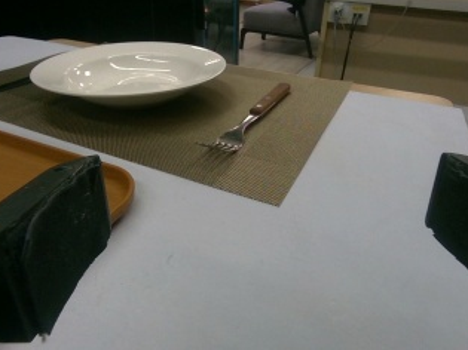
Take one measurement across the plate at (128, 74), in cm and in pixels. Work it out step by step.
Physical span ~ 19.5 cm
Edges: (33, 81), (223, 68)
Span in pixels = sqrt((223 - 33)**2 + (81 - 68)**2) = 190 px
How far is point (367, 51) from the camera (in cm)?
143.6
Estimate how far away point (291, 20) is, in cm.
312.1
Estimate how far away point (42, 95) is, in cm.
37.9
